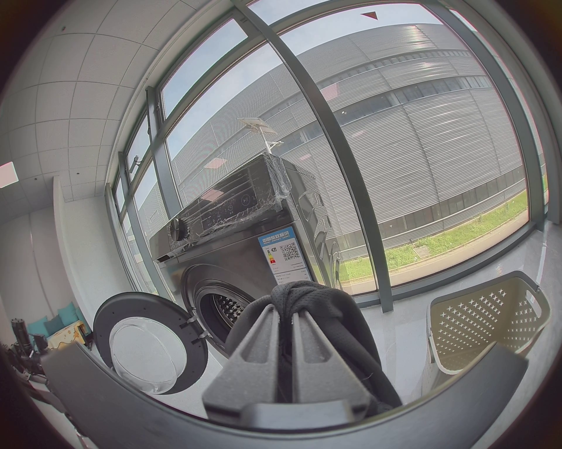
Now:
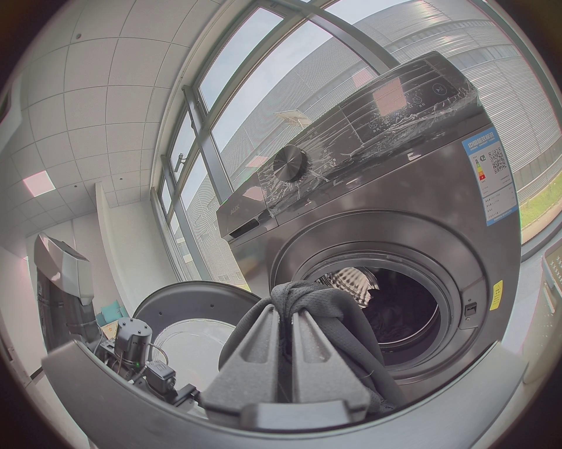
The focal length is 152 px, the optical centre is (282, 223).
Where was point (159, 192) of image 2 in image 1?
[113, 189]
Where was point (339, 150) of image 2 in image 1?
[195, 231]
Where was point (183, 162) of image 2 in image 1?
[137, 164]
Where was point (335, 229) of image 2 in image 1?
[203, 271]
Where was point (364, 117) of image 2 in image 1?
[205, 213]
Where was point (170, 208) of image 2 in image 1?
[123, 208]
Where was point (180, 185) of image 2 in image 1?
[134, 186]
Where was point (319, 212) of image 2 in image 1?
[194, 260]
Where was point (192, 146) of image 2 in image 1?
[147, 151]
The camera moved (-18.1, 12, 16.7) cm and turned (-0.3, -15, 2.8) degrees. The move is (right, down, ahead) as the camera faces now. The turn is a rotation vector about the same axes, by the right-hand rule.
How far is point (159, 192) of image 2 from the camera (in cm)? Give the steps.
Same point in image 1: (113, 189)
Lens distortion: too large to triangulate
Depth ≈ 311.7 cm
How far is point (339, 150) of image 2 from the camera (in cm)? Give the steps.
Same point in image 1: (195, 231)
Lens distortion: too large to triangulate
Depth ≈ 18.4 cm
